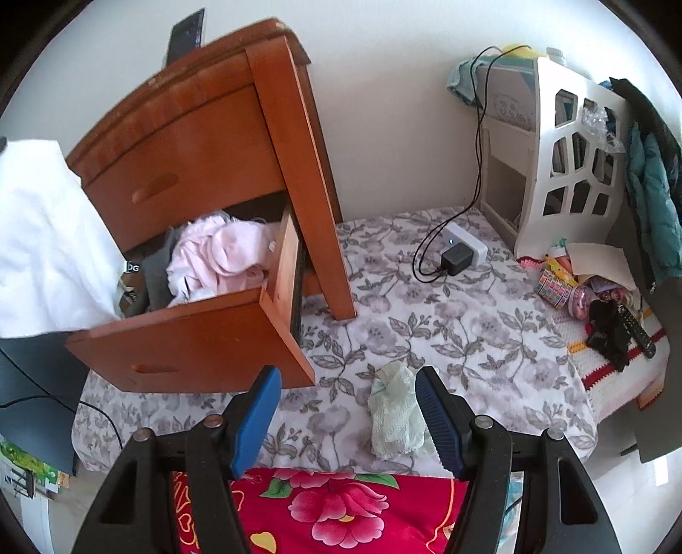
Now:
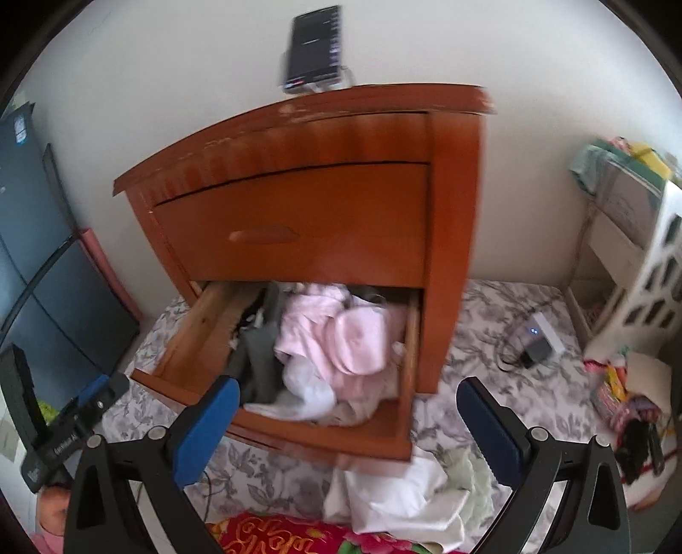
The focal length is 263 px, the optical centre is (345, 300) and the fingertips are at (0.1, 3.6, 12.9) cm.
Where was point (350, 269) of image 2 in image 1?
[222, 193]
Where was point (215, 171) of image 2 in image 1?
[114, 148]
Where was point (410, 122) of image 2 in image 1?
[235, 60]
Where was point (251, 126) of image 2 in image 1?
[132, 102]
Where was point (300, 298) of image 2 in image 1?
[187, 228]
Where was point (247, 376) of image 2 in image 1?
[147, 302]
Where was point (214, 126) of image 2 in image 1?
[110, 111]
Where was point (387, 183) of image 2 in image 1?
[228, 109]
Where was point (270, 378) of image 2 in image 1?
[162, 295]
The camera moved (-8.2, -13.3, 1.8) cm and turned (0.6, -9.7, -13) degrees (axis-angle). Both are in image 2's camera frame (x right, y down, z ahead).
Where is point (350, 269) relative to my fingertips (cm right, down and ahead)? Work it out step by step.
In image 1: (222, 193)
Lens distortion: too large to triangulate
Depth by eye ≈ 30.7 cm
Right of the camera = (x - centre x) × depth / focal length = (350 - 345) × 30.7 / 263 = 0.6 cm
Down from the camera = (y - centre y) × depth / focal length = (269 - 300) × 30.7 / 263 = -3.6 cm
From the fingertips = (right, down, depth) - fingertips = (0.6, -3.6, 30.7) - (0.1, 3.6, 12.9) = (0.5, -7.2, 17.8) cm
Between the fingers? no
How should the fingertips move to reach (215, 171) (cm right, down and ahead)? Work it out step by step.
In image 1: (114, 148)
Lens distortion: too large to triangulate
Depth by eye ≈ 24.3 cm
Right of the camera ≈ -14.6 cm
Down from the camera ≈ -14.5 cm
From the fingertips = (right, down, depth) - fingertips = (-14.6, -14.5, 24.3) - (0.1, 3.6, 12.9) = (-14.7, -18.1, 11.4) cm
Between the fingers? no
